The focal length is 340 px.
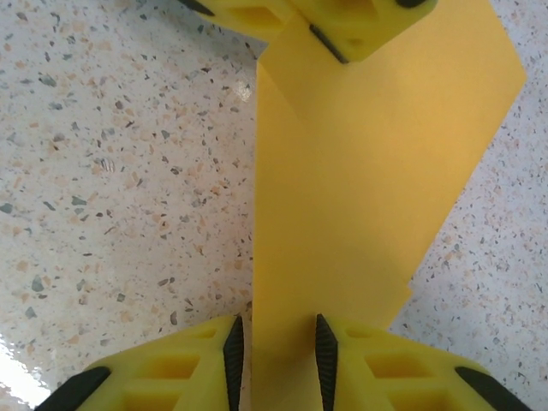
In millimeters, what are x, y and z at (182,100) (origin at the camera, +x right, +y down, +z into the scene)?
(-32, -37, 114)

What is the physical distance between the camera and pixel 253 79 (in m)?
0.124

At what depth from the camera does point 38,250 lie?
95 mm

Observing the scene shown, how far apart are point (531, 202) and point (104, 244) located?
19.2 centimetres

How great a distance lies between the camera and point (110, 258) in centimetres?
10.1

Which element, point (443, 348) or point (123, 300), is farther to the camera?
point (443, 348)

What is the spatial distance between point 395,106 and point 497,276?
0.102 m

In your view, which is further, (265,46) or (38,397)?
(265,46)

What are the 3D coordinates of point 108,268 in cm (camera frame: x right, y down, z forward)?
(-5.0, 1.8, 10.0)

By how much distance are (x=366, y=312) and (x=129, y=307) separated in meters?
0.077

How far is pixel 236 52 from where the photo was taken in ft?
0.402

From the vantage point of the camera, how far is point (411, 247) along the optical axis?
125 mm

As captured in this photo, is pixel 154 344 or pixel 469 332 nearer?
pixel 154 344

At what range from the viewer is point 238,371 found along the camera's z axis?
0.308 feet

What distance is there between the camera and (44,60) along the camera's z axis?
10.1 centimetres

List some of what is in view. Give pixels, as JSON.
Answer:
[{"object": "paper", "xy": [368, 171]}]

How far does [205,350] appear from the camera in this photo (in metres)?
0.070

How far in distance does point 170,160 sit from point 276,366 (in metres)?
0.071
